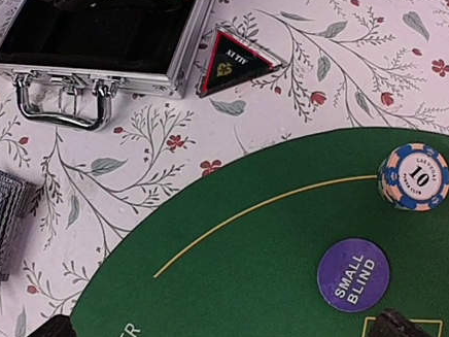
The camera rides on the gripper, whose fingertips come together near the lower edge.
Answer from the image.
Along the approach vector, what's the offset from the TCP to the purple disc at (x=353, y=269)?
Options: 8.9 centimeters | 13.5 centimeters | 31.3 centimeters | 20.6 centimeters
8.9 centimeters
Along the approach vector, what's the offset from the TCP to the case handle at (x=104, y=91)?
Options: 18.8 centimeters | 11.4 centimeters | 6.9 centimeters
18.8 centimeters
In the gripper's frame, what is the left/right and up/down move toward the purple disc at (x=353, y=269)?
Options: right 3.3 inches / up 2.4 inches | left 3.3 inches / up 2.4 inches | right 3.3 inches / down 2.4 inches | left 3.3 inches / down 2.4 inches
right 3.3 inches / down 2.4 inches
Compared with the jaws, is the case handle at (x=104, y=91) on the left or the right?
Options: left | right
left
